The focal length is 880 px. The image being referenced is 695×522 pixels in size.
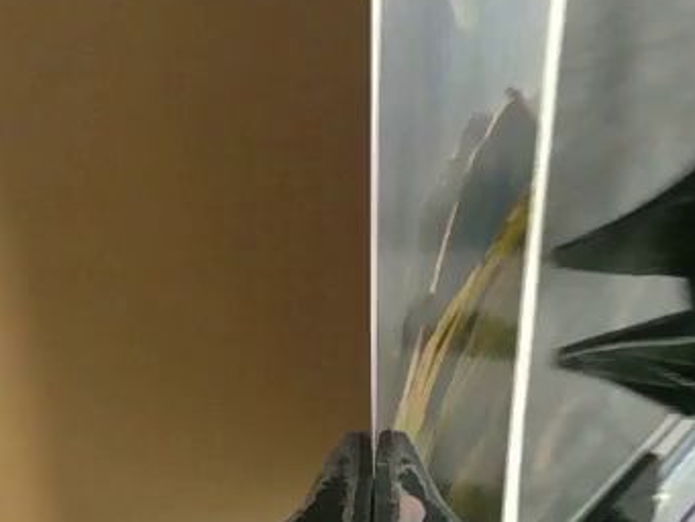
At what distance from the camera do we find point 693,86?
63.2 cm

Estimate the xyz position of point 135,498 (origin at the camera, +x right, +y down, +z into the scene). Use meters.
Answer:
(-0.076, 0.086, 0.315)

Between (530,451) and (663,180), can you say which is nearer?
(530,451)

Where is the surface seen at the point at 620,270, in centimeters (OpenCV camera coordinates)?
(15.7, 0.6, 50.1)

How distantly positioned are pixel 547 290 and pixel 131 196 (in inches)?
11.96

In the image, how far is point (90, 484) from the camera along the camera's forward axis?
30.0cm

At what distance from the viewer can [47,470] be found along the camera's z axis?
28.7cm

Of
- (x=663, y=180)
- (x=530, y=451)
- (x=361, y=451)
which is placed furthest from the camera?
(x=663, y=180)

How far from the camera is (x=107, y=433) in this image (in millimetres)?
300

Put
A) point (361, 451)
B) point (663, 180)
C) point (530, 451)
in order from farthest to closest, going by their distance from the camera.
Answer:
point (663, 180) → point (530, 451) → point (361, 451)

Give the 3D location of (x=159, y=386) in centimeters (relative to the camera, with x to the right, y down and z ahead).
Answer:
(-6.6, 4.5, 31.2)

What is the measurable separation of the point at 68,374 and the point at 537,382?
0.331m

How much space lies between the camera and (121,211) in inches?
11.34

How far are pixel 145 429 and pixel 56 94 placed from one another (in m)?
0.118

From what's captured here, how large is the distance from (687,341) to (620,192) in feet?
0.562

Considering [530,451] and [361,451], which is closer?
[361,451]

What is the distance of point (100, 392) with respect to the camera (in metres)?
0.296

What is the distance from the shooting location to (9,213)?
10.30 inches

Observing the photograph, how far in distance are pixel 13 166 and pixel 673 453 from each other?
2.180ft

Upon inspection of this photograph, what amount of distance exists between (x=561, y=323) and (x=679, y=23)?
0.718 feet

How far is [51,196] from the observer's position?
27.1 centimetres

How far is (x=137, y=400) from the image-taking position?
0.307m
